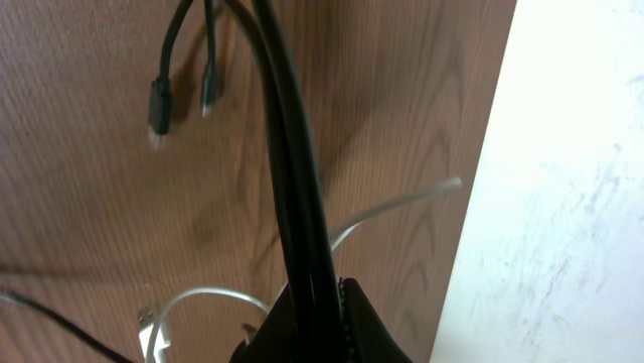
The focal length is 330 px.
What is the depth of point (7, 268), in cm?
20.1
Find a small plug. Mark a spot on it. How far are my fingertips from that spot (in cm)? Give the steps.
Where the fingertips would meet: pixel (321, 297), depth: about 9.5 cm
Small plug: pixel (211, 74), depth: about 22.1 cm
Forward = object depth - fingertip depth = 22.1 - 9.5 = 12.6 cm
Right of the fingertips: about -7.5 cm
Down from the fingertips: about -10.7 cm
Total distance = sqrt(forward^2 + right^2 + down^2) = sqrt(12.6^2 + (-7.5)^2 + (-10.7)^2) = 18.2 cm
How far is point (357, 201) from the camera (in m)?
0.357
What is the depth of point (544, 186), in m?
0.402
